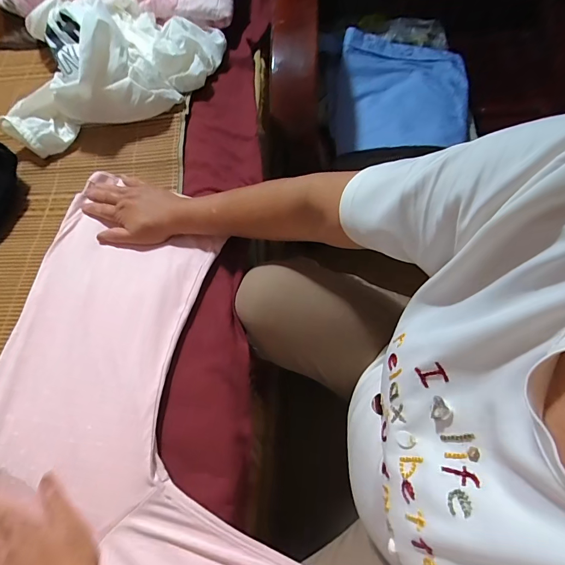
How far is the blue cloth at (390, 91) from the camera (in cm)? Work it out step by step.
Endpoints: (328, 92), (468, 92)
Actual size ≈ 25.9 cm
Size in pixels = 468 - 328 = 140 px
Focal length ≈ 380 px
Depth = focal length * actual size / size in pixels = 380 * 25.9 / 140 = 70.3 cm
